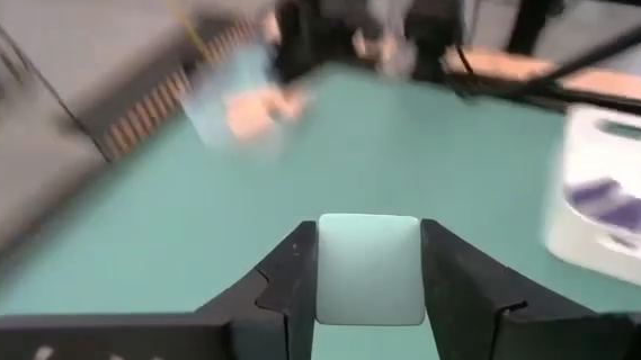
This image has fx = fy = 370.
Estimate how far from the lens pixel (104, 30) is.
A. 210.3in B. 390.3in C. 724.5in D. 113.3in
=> D.
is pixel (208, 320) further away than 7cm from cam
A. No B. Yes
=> A.
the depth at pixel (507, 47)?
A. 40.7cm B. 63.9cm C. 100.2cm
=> C.
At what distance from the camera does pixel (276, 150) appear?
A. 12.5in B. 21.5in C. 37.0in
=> B.
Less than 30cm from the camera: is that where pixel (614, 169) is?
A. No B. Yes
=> A.
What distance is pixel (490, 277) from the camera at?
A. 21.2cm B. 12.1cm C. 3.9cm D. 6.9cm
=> D.
